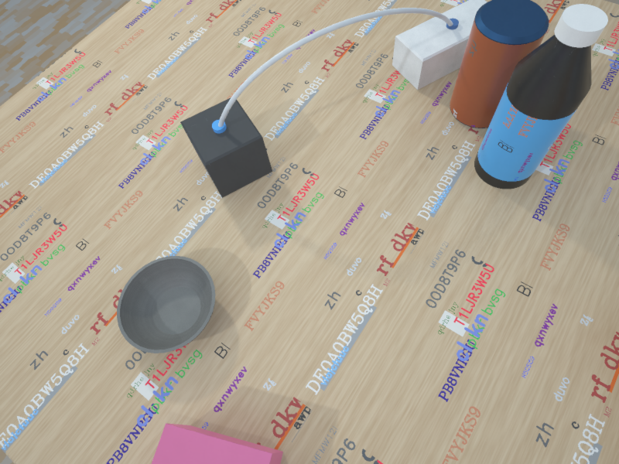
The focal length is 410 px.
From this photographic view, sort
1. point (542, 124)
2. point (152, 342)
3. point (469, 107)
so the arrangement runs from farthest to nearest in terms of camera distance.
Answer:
point (469, 107), point (152, 342), point (542, 124)

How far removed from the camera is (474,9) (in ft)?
1.654

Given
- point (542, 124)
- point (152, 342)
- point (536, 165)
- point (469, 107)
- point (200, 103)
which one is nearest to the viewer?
point (542, 124)

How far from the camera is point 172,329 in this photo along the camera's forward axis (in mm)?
402

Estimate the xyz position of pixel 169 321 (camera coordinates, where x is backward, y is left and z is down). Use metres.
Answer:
(-0.406, 0.137, 0.088)

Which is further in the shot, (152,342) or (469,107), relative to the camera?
(469,107)

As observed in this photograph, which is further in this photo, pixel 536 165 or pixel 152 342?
pixel 536 165

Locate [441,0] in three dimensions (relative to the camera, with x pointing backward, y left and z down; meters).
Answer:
(-0.588, -0.188, -0.330)

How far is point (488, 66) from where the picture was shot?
1.326 ft

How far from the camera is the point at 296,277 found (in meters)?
0.419

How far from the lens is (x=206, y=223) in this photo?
456 millimetres

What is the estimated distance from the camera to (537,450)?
333 millimetres

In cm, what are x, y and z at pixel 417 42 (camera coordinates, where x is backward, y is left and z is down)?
(-48.7, -12.7, -22.3)

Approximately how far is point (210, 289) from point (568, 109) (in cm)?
34.8

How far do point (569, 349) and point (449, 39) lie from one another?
357 mm

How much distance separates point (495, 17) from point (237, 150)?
0.276m

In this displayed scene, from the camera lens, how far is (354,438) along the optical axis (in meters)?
0.349

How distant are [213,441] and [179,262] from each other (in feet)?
0.564

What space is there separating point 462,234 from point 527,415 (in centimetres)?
17.2

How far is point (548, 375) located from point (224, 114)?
0.381 meters

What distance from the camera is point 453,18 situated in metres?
0.493

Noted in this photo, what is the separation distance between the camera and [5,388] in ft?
1.294

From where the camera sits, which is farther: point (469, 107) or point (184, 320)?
point (469, 107)
